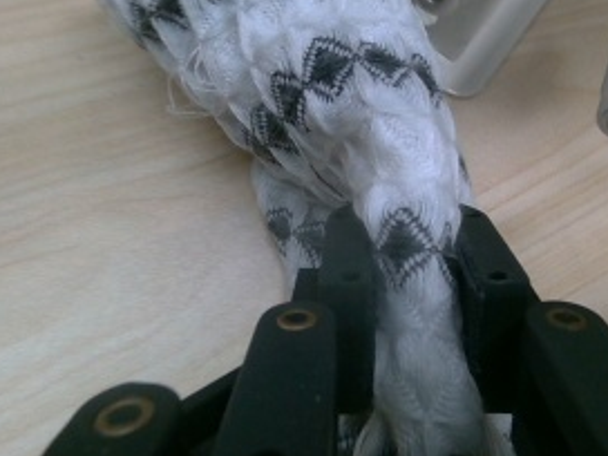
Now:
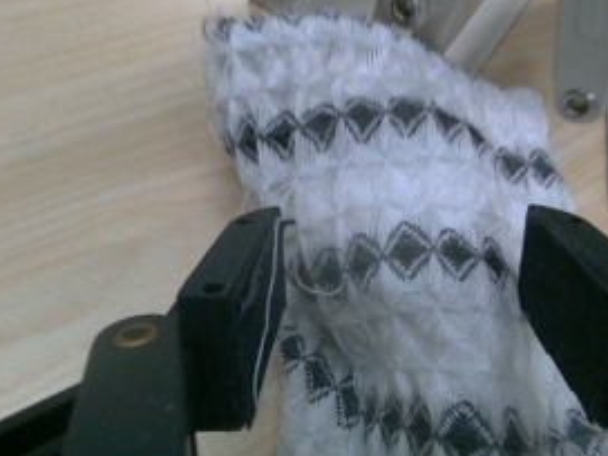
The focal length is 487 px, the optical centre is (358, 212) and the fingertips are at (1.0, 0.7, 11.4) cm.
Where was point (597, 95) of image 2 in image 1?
out of view
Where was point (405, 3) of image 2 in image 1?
out of view
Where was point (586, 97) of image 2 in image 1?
out of view
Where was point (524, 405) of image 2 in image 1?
out of view
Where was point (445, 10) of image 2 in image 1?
out of view
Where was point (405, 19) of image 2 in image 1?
[433, 2]
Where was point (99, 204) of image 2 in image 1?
[61, 196]
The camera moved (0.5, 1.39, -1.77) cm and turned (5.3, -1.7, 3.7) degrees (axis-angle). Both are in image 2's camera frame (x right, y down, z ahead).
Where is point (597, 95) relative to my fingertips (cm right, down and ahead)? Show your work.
Match in image 1: out of view, so can't triangulate
Depth ≈ 12.1 cm
Right of the camera = (x − centre x) × depth ÷ focal length = (597 − 358) × 12.1 ÷ 487 = 5.9 cm
Down from the camera = (y − centre y) × depth ÷ focal length = (95 − 212) × 12.1 ÷ 487 = -2.9 cm
Offset = (right, down, depth) − fingertips = (5.9, -2.9, 12.1) − (1.0, 0.7, 11.4) = (4.9, -3.6, 0.7) cm
If I closed now, would that point be between the fingertips? no
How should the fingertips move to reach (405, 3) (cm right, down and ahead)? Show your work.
Match in image 1: out of view, so can't triangulate
Depth ≈ 12.5 cm
Right of the camera = (x − centre x) × depth ÷ focal length = (405 − 358) × 12.5 ÷ 487 = 1.2 cm
Down from the camera = (y − centre y) × depth ÷ focal length = (3 − 212) × 12.5 ÷ 487 = -5.4 cm
Offset = (right, down, depth) − fingertips = (1.2, -5.4, 12.5) − (1.0, 0.7, 11.4) = (0.2, -6.1, 1.1) cm
If I closed now, would that point be between the fingertips? no
